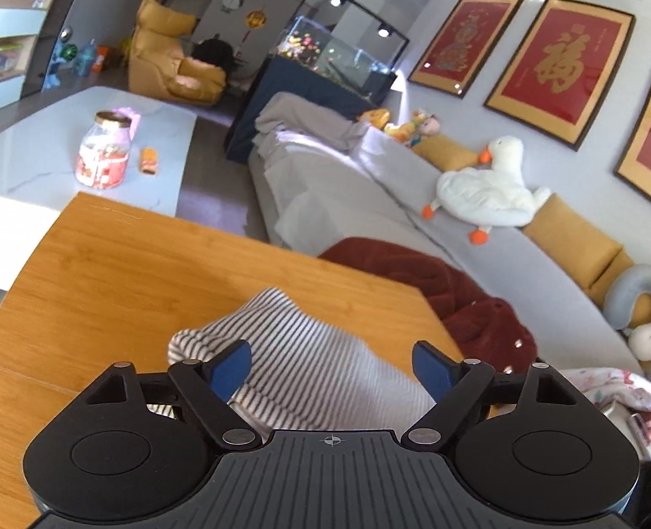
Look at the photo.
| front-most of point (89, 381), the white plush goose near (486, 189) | point (89, 381) |
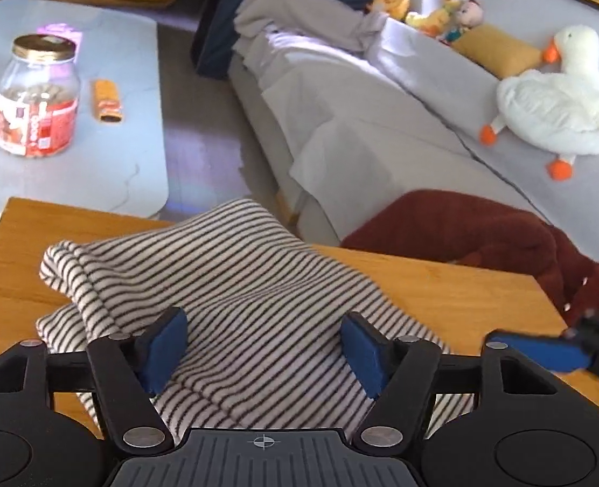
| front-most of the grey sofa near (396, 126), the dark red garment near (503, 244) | dark red garment |
